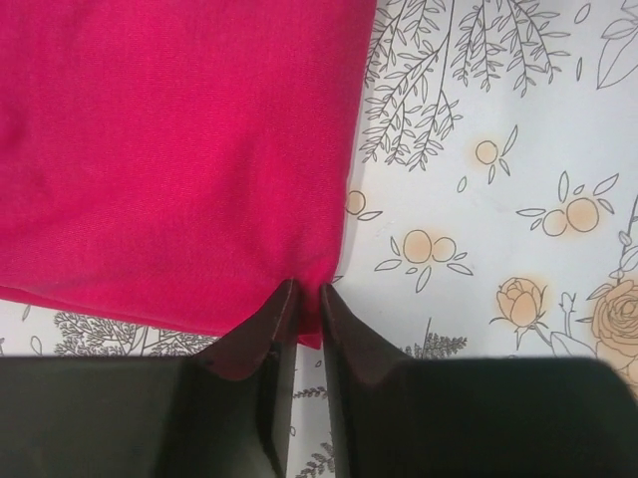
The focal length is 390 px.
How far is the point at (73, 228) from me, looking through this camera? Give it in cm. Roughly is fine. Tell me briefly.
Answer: The camera is separated from the point at (73, 228) by 16 centimetres.
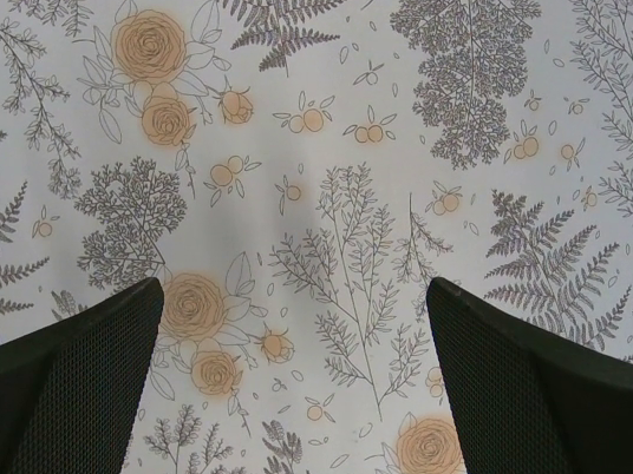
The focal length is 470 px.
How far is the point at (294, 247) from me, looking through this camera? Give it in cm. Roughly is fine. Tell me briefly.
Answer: The camera is separated from the point at (294, 247) by 27 centimetres.
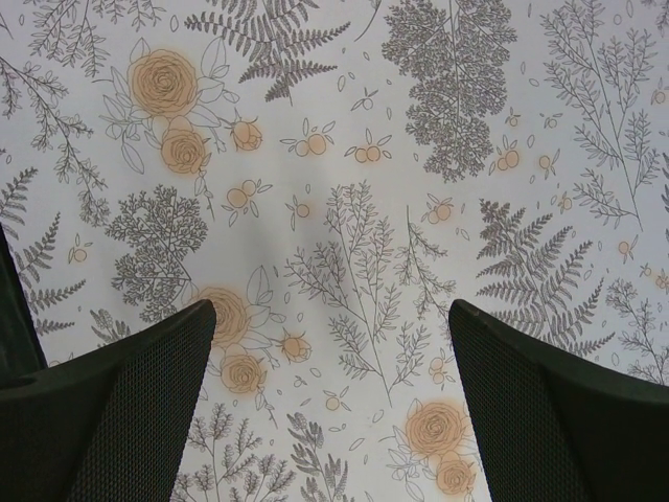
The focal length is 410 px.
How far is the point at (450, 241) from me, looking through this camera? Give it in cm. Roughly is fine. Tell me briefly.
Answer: The camera is separated from the point at (450, 241) by 28 centimetres.
